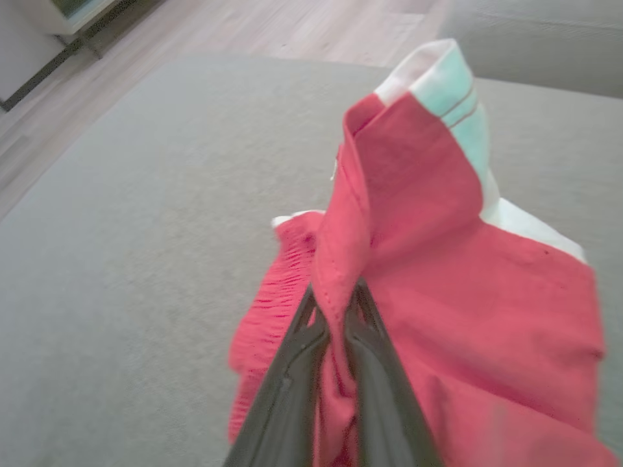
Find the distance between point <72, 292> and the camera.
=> 28 cm, roughly.
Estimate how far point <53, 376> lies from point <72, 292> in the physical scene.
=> 7 cm
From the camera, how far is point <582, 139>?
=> It's roughly 20 cm from the lens.
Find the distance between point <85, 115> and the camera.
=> I'd estimate 141 cm.
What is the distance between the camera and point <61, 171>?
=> Its depth is about 43 cm.
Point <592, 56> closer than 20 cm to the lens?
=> No.
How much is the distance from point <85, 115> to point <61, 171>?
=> ~123 cm
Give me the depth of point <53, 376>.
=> 25 cm from the camera.
